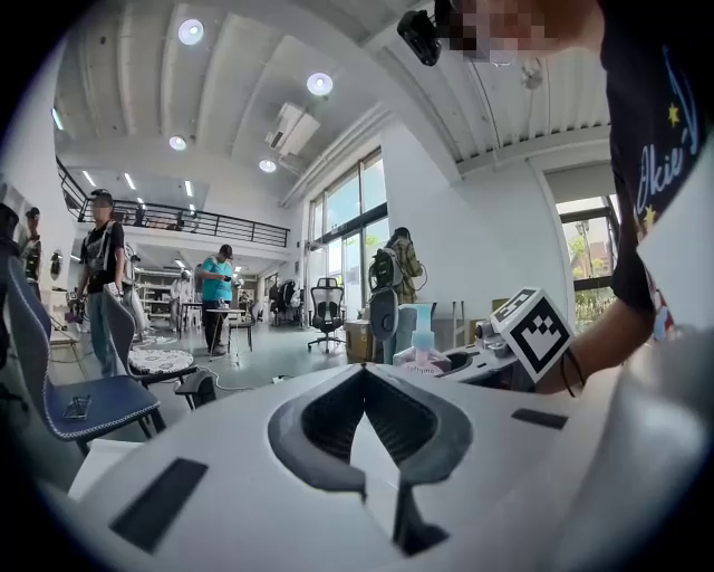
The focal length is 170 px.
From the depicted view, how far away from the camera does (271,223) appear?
215.01 inches

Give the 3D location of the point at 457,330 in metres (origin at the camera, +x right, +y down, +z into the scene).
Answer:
(1.007, 0.498, 1.541)

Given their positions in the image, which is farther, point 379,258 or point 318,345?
point 318,345

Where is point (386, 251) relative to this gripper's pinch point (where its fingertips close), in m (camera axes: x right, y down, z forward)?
(0.230, -0.311, 1.331)

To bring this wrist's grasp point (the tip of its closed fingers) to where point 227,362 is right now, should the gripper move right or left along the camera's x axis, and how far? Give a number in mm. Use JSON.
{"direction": "left", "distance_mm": 1598}

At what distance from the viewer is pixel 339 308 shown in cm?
261.3

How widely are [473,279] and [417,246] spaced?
35.87 inches

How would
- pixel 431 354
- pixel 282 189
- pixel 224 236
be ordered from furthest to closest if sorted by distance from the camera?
pixel 282 189 > pixel 224 236 > pixel 431 354

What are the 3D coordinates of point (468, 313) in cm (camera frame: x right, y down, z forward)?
(134.1, 39.5, 184.9)

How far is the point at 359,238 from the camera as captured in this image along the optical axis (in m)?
3.65

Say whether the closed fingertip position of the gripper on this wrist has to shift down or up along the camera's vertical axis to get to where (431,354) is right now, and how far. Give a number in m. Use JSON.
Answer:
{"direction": "down", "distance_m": 0.036}

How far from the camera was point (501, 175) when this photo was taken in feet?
5.01

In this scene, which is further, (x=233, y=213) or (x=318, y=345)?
(x=233, y=213)

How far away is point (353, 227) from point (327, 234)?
102.0cm

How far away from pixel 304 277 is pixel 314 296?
1876mm

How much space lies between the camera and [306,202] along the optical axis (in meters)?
5.21

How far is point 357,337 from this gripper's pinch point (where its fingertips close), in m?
2.18

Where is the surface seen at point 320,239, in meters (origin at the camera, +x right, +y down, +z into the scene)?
(-1.105, -1.202, 4.697)

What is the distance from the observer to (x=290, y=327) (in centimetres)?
440.0

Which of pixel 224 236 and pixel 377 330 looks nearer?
pixel 377 330

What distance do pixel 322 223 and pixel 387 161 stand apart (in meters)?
2.58

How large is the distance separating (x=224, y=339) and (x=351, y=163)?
4.83m

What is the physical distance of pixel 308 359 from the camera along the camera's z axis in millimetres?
2037

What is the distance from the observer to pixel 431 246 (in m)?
2.23

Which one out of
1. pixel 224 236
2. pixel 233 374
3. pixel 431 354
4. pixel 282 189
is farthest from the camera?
pixel 282 189

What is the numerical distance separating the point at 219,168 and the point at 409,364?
7.21 m

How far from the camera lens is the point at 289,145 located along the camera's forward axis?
11.992 feet
